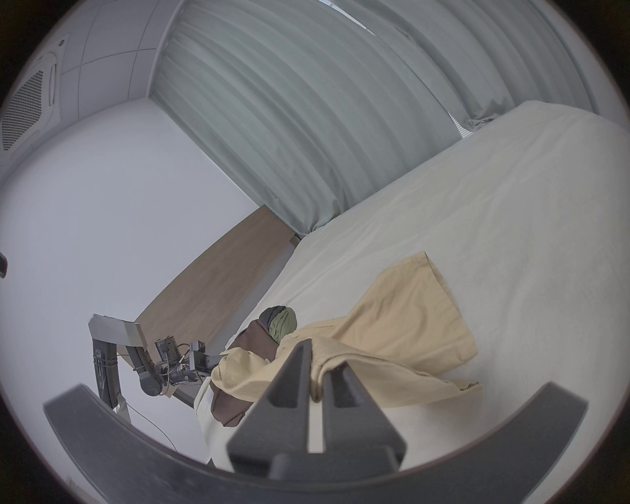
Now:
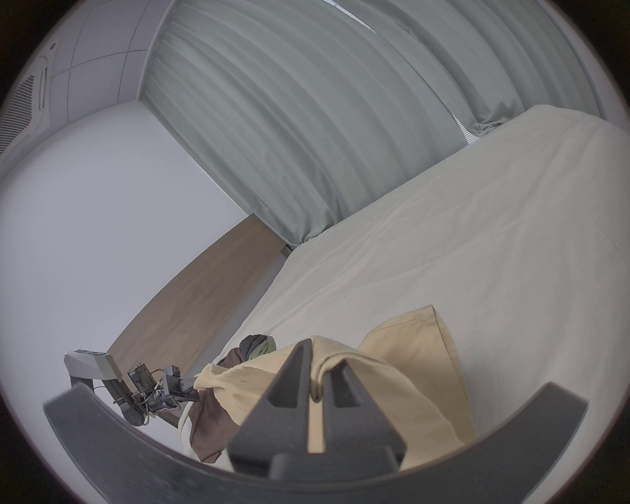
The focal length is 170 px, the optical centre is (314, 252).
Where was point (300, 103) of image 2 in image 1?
[310, 102]
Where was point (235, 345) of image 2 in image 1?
[255, 318]
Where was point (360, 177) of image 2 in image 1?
[364, 170]
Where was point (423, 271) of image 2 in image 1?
[418, 237]
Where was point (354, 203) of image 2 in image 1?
[359, 194]
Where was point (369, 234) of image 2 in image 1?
[374, 217]
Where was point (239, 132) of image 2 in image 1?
[251, 129]
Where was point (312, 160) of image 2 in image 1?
[321, 154]
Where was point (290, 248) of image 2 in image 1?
[299, 237]
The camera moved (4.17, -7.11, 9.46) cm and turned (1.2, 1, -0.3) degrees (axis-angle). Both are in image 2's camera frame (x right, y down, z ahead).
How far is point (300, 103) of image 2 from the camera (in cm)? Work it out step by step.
Same point in image 1: (310, 102)
Lens distortion: too large to triangulate
Estimated depth ≈ 76.2 cm
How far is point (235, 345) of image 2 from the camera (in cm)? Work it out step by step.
Same point in image 1: (255, 318)
Lens distortion: too large to triangulate
Estimated depth ≈ 71.2 cm
